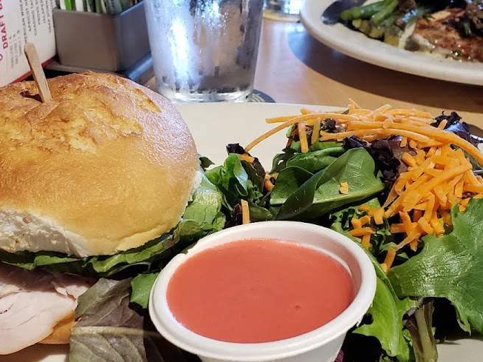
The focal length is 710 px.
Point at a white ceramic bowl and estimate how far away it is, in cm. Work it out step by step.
Pixel: (282, 352)
Edges: (183, 349), (375, 276)
Apparent size = sqrt((375 - 183)^2 + (349 - 276)^2) = 205 px
Physical size: about 6.4 cm
Depth = focal length * physical size / apparent size = 710 * 6.4 / 205 = 22.2 cm
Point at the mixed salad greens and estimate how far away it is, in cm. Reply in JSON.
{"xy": [344, 203], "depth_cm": 28.7}
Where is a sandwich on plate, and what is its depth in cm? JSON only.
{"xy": [44, 209], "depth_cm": 24.4}
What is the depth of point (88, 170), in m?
0.25
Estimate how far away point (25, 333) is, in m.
0.25
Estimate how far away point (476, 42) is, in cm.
50.5
